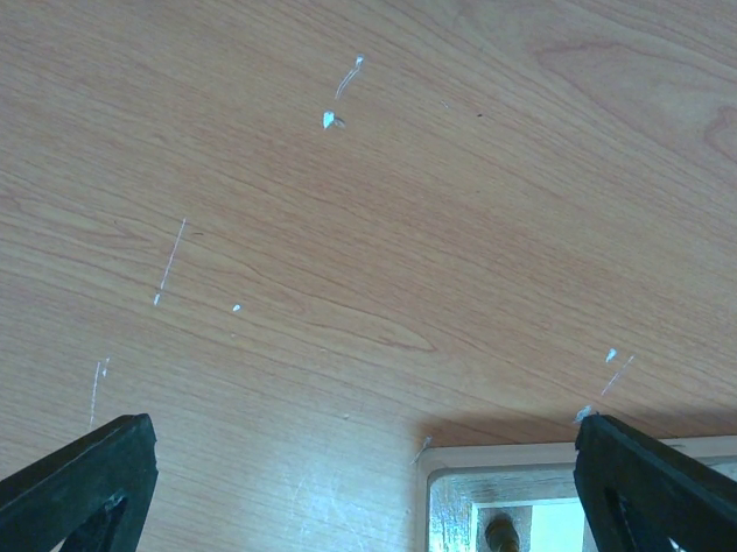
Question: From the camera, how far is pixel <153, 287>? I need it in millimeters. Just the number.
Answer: 229

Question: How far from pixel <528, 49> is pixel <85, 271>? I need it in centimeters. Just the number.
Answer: 25.4

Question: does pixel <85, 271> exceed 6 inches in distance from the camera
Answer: Yep.

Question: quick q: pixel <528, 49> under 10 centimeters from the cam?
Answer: Nope.

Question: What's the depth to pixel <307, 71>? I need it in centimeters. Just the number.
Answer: 22.7

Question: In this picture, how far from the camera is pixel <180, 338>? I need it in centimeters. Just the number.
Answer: 23.3

